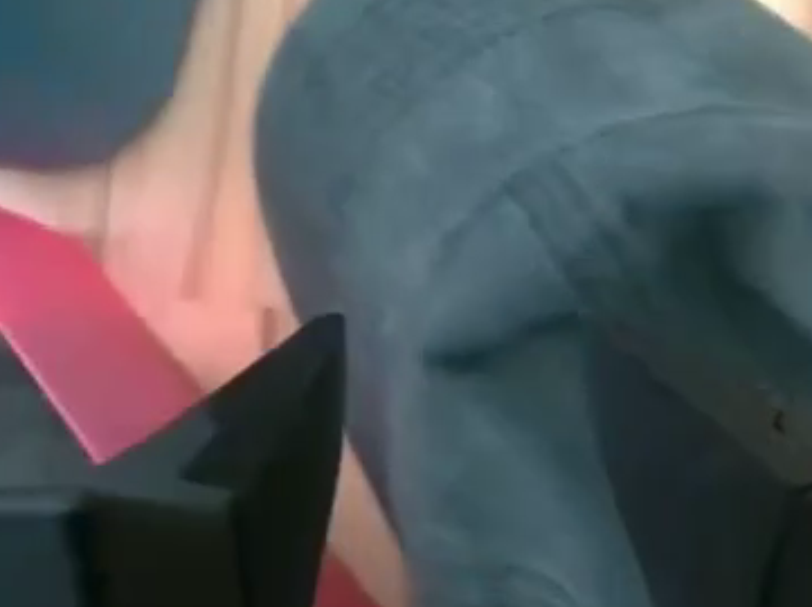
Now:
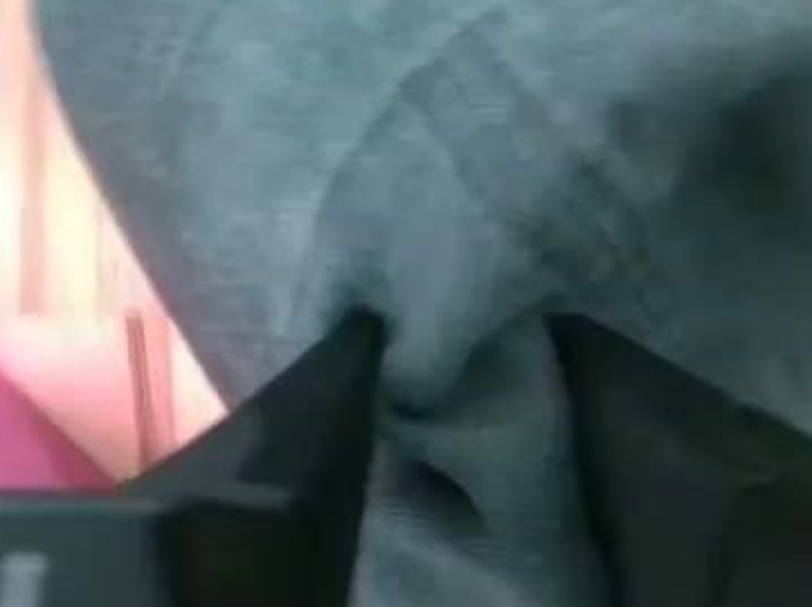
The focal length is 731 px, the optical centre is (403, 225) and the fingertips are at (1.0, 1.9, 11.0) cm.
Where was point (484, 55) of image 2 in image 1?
[559, 170]
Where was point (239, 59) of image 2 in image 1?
[399, 156]
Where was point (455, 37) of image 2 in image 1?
[542, 158]
